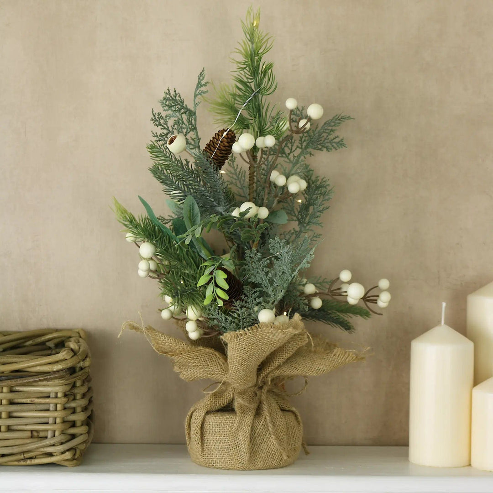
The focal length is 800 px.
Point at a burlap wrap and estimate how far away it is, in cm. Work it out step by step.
Pixel: (248, 391)
Endpoints: (186, 437), (321, 338)
Apparent span = sqrt((321 - 186)**2 + (437 - 338)**2) = 167 px
Actual span ~ 17.3 cm
Distance = focal length * actual span / apparent span = 800 * 17.3 / 167 = 82.9 cm
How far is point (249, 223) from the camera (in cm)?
82.8
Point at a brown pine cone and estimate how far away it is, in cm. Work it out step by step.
Pixel: (220, 147)
Endpoints: (214, 164), (227, 129)
Apparent span = sqrt((227 - 214)**2 + (164 - 129)**2) = 37 px
Actual span ~ 3.9 cm
Distance = focal length * actual span / apparent span = 800 * 3.9 / 37 = 84.3 cm
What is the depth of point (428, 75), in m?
0.944
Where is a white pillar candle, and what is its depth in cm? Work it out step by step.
Pixel: (440, 398)
Endpoints: (438, 466), (443, 303)
Apparent span = sqrt((443 - 438)**2 + (466 - 303)**2) = 163 px
Actual span ~ 17.1 cm
Distance = focal length * actual span / apparent span = 800 * 17.1 / 163 = 83.9 cm
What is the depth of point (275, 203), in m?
0.878
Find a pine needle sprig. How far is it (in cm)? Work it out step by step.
Pixel: (250, 86)
Endpoints: (249, 130), (253, 10)
Apparent span = sqrt((253 - 249)**2 + (130 - 10)**2) = 120 px
Actual span ~ 13.0 cm
Distance = focal length * actual span / apparent span = 800 * 13.0 / 120 = 86.7 cm
